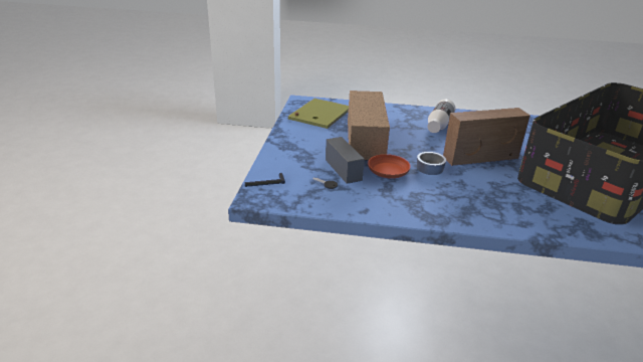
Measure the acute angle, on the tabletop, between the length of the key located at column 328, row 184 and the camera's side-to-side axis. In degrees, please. 17
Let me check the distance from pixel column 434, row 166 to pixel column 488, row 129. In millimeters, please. 142
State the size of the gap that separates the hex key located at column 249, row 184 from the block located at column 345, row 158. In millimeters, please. 105
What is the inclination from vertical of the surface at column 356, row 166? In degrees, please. 1
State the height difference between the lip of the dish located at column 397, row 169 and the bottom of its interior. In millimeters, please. 14
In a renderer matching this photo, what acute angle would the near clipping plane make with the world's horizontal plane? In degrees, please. 59
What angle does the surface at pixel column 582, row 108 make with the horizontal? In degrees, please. 90
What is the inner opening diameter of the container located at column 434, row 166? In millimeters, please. 49
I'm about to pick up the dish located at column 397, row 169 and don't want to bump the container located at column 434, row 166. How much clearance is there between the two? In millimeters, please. 19
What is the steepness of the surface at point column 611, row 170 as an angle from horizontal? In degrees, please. 90
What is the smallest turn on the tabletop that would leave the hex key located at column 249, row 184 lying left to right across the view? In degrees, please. 13
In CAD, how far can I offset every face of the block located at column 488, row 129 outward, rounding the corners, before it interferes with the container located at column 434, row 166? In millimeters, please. 22
